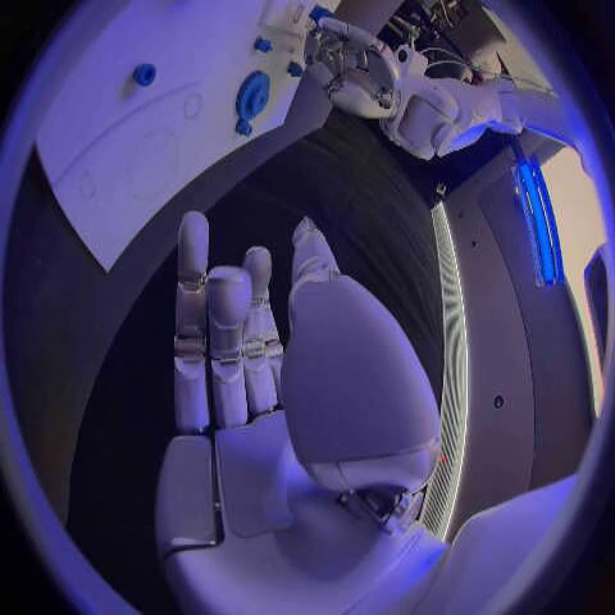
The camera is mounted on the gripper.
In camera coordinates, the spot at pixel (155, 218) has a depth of 159 millimetres.
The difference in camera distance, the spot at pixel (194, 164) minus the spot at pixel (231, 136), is -28 millimetres.
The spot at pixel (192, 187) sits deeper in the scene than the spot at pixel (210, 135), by 39 millimetres.
